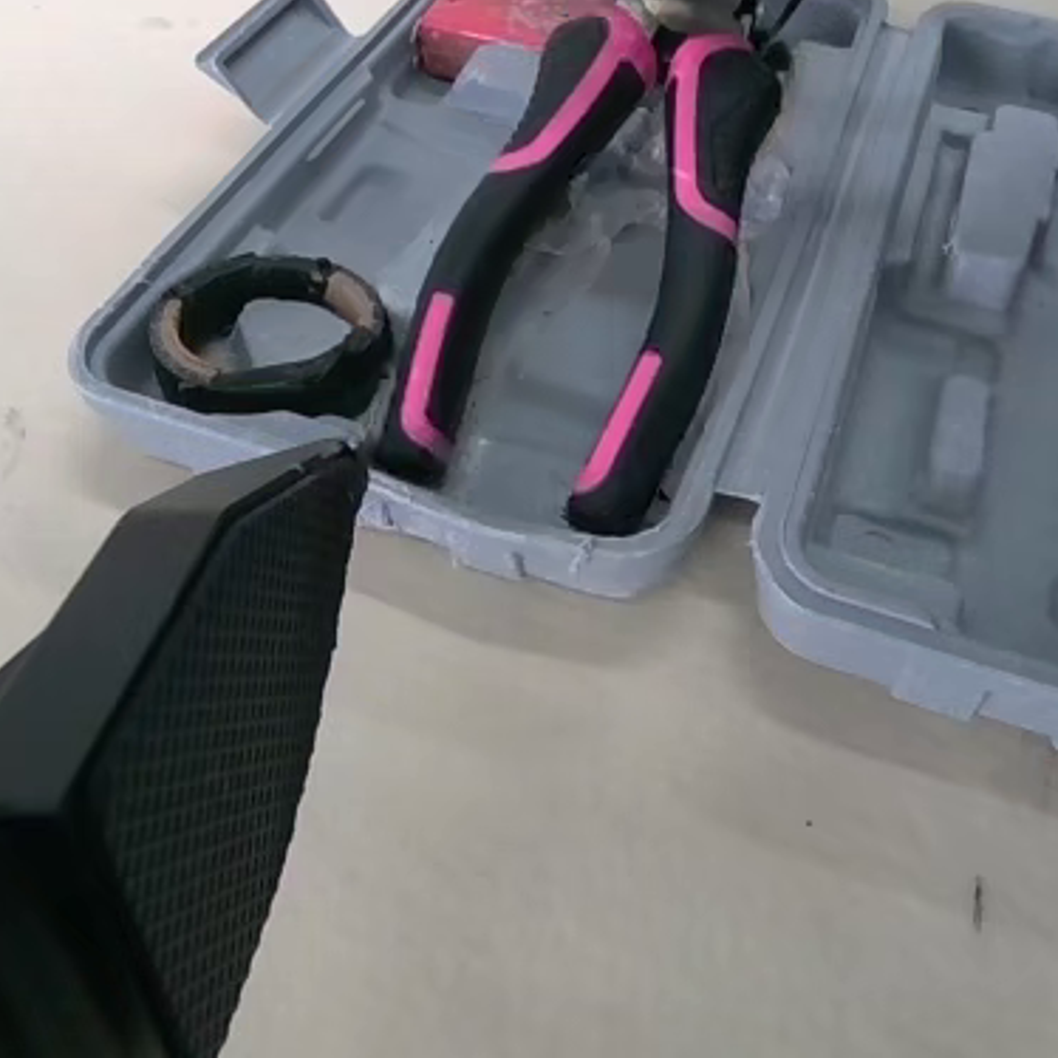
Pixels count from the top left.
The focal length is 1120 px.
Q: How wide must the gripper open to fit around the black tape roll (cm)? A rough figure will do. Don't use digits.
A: Four centimetres.
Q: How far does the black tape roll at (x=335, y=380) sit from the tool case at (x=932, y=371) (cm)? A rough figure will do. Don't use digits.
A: Eleven centimetres.
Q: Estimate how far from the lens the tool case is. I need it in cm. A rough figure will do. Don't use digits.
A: Twenty-two centimetres.
